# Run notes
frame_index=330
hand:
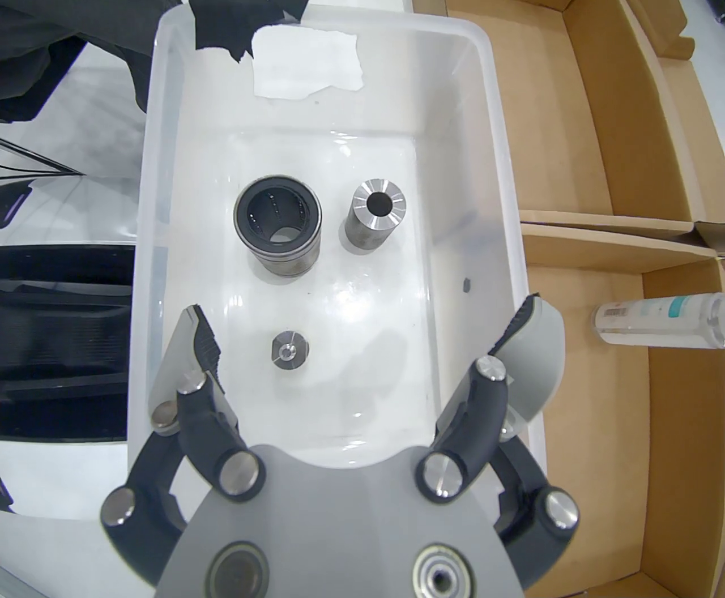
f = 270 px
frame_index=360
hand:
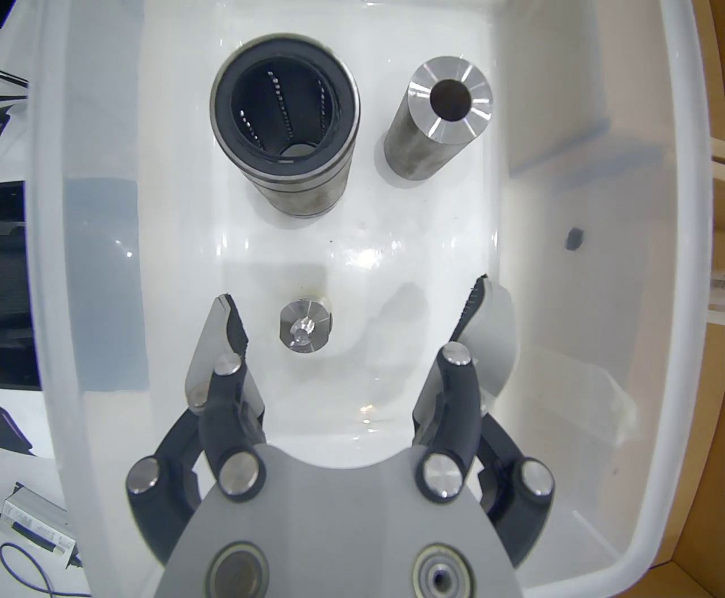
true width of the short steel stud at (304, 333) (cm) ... 2.4
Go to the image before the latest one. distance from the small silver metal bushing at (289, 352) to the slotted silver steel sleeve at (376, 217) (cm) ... 10.7
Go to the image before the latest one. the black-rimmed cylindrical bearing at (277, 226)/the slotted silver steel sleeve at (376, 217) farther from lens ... black-rimmed cylindrical bearing
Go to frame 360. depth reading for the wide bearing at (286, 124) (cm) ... 13.1
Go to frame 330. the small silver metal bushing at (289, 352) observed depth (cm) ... 17.2
